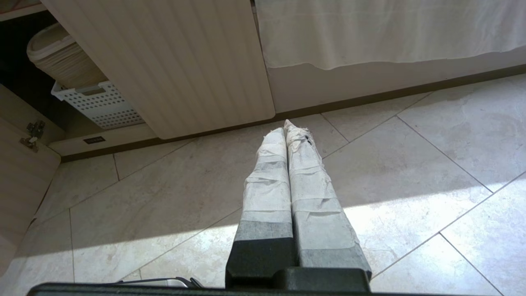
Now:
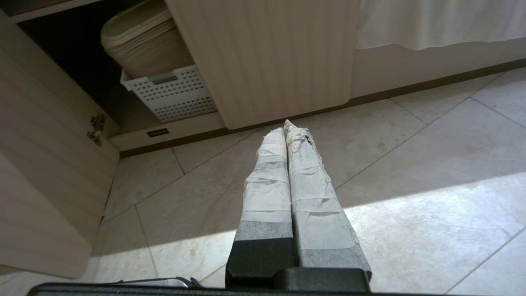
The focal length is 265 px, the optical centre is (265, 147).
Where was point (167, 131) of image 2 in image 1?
[102, 139]
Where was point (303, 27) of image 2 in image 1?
[205, 48]
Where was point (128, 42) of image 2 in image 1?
[50, 56]
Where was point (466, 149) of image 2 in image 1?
[379, 169]
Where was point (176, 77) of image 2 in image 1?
[103, 89]
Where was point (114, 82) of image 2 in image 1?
hidden
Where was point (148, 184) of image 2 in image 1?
[85, 188]
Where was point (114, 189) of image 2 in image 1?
[53, 192]
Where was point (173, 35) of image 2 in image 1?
hidden
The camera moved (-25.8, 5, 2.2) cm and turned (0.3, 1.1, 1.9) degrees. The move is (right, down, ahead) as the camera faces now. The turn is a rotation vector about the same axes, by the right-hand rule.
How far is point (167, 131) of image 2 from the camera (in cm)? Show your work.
In image 1: (102, 139)
Lens distortion: small
Without the rotation = (102, 139) rotated by (-0.3, -1.1, -1.9) degrees = (95, 146)
Parallax in x = 95 − 167 = -72 px
Pixels from centre = 95 − 265 = -170 px
Depth = (focal length × move right − pixels from centre × move ahead) ÷ parallax = (265 × (-25.8) − (-170) × 2.2) ÷ (-72) = (-6837 − (-374)) ÷ (-72) = -6463 ÷ (-72) = 89.8 cm
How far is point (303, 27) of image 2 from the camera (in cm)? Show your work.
In image 1: (205, 48)
Lens distortion: small
Without the rotation = (205, 48) rotated by (-0.3, -1.1, -1.9) degrees = (197, 51)
Parallax in x = 197 − 303 = -106 px
Pixels from centre = 197 − 265 = -68 px
Depth = (focal length × move right − pixels from centre × move ahead) ÷ parallax = (265 × (-25.8) − (-68) × 2.2) ÷ (-106) = (-6837 − (-149.6)) ÷ (-106) = -6687.4 ÷ (-106) = 63.1 cm
